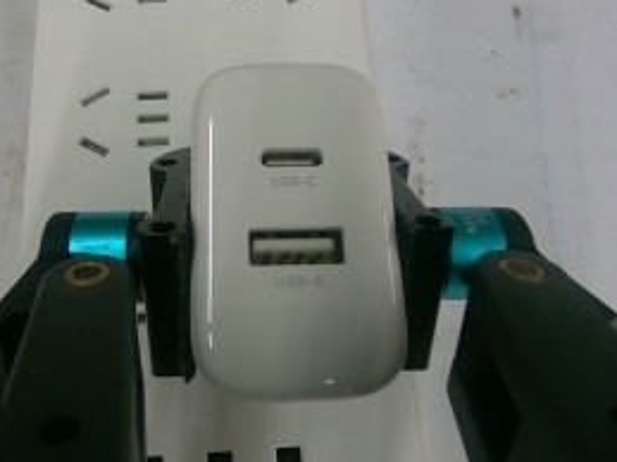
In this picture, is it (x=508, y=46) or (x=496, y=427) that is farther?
(x=508, y=46)

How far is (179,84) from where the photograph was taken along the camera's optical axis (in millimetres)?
126

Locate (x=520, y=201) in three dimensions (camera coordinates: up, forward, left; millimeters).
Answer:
(9, 164, -62)

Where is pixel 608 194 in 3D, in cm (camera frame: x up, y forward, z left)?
(1.1, 17.0, -8.9)

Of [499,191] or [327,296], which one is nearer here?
[327,296]

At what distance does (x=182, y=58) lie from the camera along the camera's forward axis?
5.06 inches

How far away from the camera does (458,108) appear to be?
6.73 inches

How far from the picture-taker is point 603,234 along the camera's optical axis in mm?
166

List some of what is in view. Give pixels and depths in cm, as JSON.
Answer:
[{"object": "white charger", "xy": [294, 232], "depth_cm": 8.4}]

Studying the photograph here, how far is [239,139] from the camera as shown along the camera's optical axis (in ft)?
0.294

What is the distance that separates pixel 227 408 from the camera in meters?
0.107

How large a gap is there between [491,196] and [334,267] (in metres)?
0.097

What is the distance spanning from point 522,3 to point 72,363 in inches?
7.43

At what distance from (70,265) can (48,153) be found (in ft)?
0.181

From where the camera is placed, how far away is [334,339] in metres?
0.080

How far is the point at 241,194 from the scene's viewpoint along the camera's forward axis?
86 millimetres

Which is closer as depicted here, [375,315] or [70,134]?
[375,315]

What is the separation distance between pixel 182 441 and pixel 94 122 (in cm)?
7.6
